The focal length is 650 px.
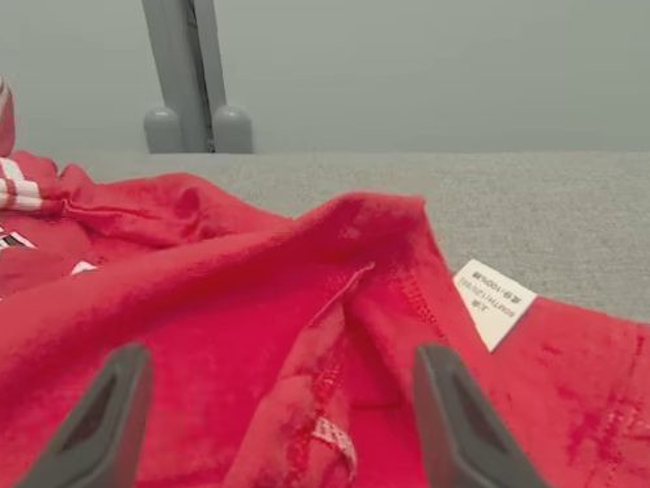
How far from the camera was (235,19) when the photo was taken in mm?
600

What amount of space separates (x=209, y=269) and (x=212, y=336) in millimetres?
19

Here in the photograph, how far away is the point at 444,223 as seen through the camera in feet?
0.955

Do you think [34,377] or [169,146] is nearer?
[34,377]

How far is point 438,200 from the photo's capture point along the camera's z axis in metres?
0.307

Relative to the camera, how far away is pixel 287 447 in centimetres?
14.0

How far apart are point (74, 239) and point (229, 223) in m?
0.067

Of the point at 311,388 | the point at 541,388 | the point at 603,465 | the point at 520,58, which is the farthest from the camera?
the point at 520,58

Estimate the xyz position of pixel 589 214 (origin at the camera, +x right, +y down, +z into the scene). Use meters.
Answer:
(0.115, -0.013, 0.296)

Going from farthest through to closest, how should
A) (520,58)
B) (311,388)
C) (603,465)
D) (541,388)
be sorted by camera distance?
(520,58) → (541,388) → (603,465) → (311,388)

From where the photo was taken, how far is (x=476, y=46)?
604 mm

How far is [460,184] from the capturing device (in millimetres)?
322

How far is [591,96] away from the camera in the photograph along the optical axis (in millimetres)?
625

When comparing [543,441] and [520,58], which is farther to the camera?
[520,58]

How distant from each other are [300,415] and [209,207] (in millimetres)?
126

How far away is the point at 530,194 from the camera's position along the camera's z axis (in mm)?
312

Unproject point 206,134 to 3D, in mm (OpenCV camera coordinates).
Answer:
(-124, -114, 676)

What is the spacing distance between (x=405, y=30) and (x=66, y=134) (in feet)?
1.172

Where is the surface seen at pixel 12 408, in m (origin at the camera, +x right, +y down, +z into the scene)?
(-0.082, 0.043, 0.161)

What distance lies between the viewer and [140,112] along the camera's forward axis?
0.658 meters

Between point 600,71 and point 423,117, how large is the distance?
15.8cm

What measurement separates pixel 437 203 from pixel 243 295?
14.5 cm

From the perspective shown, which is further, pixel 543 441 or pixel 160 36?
pixel 160 36
